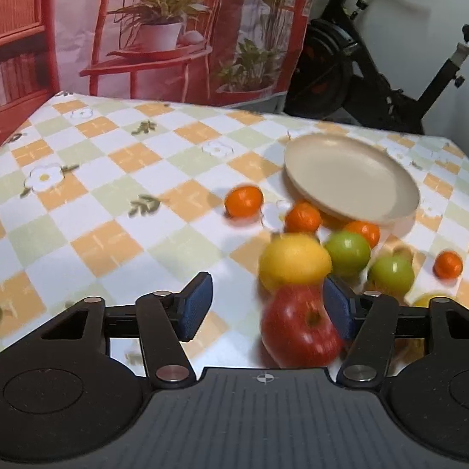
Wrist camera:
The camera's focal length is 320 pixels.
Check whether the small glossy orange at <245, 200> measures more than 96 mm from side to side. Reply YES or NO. NO
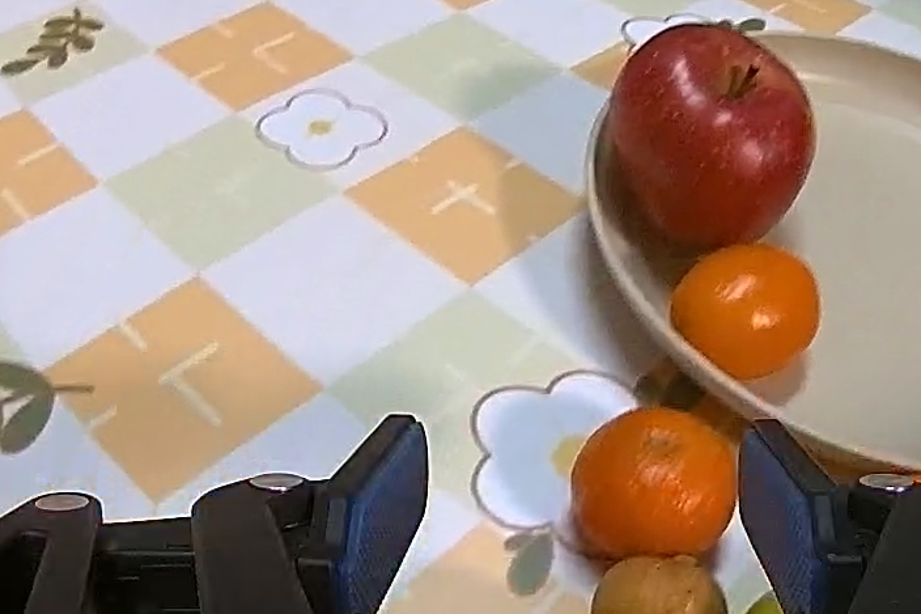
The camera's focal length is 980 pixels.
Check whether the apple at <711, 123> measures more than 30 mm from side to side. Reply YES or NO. YES
